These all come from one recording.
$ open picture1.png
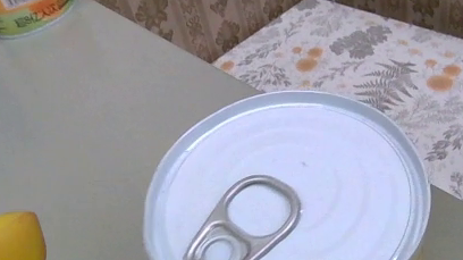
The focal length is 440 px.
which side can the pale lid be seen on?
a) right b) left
a) right

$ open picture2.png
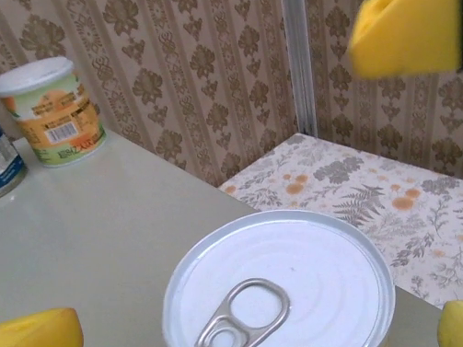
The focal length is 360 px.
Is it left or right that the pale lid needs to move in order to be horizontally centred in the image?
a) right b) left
b) left

